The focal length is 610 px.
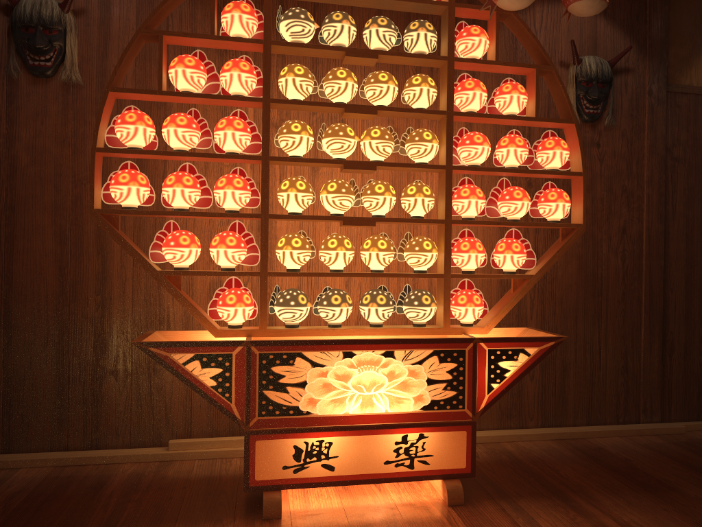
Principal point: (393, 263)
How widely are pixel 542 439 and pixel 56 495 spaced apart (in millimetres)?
2208

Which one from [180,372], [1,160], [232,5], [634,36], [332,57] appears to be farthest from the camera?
[634,36]

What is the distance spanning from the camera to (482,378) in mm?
2367

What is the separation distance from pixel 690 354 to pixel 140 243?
2975mm

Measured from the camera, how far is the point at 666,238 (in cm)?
339

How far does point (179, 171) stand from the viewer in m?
2.27

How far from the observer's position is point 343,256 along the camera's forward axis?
236cm

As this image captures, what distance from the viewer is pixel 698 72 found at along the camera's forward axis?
3.42 m

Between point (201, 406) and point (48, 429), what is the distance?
662mm

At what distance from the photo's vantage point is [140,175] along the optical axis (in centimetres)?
223

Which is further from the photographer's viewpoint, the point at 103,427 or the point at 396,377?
the point at 103,427

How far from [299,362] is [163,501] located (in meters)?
0.74

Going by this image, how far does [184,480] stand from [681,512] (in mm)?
1940

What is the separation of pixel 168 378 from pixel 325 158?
1.28 meters

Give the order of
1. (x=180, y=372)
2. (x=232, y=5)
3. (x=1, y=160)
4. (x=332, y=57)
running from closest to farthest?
(x=180, y=372) → (x=232, y=5) → (x=332, y=57) → (x=1, y=160)

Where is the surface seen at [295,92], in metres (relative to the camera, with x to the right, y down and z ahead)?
(-0.38, -0.66, 2.34)

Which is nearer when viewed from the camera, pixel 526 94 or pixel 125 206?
pixel 125 206

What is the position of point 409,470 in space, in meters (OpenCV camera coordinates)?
(0.06, 0.79, 2.31)

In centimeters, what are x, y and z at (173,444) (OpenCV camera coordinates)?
(-100, 82, 274)

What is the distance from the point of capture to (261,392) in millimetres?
2186

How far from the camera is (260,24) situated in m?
2.40

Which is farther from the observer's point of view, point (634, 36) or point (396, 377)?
point (634, 36)

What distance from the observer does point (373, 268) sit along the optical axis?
2438mm
